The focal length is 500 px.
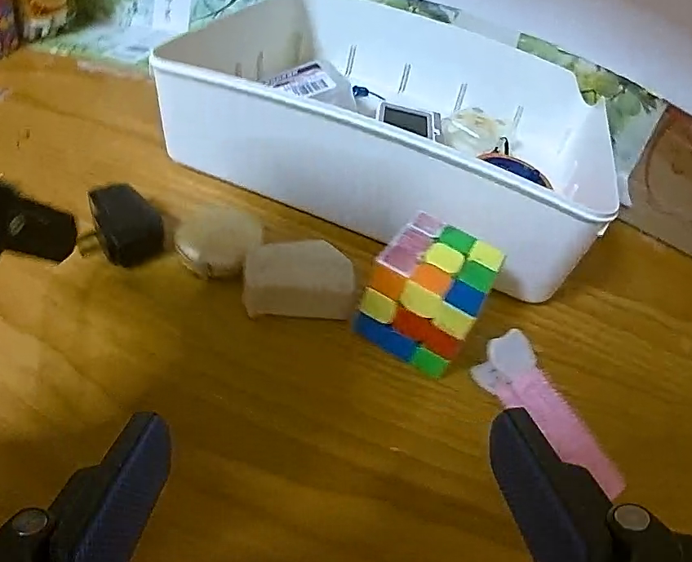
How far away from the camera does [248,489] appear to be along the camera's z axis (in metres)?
0.205

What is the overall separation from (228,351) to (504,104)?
0.357m

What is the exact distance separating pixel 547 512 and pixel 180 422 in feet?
0.603

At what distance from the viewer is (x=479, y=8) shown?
0.407 metres

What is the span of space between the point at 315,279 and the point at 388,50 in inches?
12.05

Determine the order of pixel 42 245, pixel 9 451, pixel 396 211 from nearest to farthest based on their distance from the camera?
pixel 42 245 < pixel 9 451 < pixel 396 211

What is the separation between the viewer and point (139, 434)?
0.096 m

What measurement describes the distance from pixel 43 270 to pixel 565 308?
33.3cm

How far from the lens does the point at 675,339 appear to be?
0.313 metres

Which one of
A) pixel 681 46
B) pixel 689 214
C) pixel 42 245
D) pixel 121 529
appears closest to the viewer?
pixel 121 529

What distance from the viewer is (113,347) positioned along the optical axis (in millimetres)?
242

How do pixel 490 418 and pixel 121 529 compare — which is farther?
pixel 490 418

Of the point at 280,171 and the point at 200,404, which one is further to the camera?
the point at 280,171

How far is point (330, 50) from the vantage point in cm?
48.1

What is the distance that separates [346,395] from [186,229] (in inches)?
5.28

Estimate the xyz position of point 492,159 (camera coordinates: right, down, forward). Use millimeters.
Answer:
(111, -91, 362)

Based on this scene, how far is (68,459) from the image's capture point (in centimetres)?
19.6

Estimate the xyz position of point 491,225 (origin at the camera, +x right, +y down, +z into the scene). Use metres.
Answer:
(0.083, -0.031, 0.278)

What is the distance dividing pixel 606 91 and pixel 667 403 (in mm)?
291

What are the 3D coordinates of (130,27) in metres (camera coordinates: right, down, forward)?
(-0.272, -0.324, 0.542)

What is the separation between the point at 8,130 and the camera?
14.19 inches

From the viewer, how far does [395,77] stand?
0.475m
